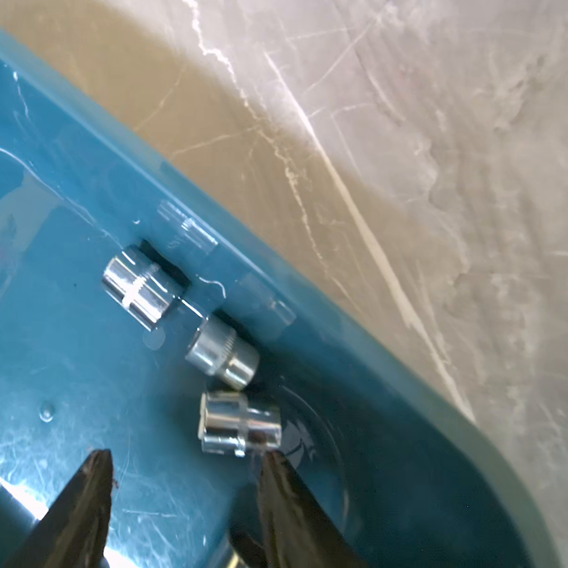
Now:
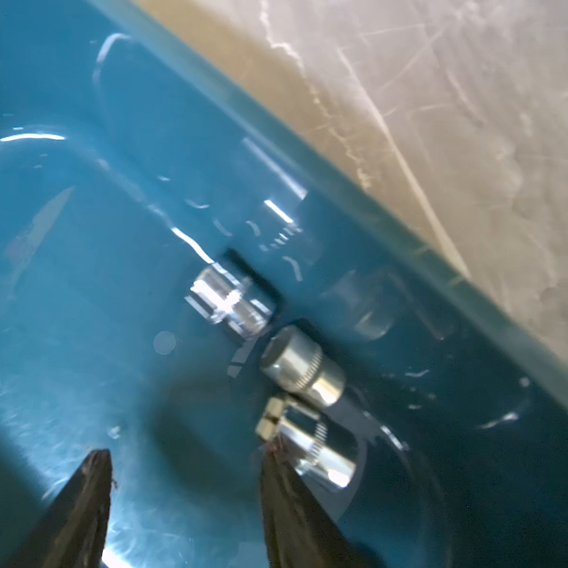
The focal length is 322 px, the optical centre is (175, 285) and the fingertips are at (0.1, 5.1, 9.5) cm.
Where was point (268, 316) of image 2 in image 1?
[174, 299]
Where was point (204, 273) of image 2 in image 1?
[111, 262]
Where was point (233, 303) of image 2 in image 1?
[139, 288]
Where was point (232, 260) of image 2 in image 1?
[141, 249]
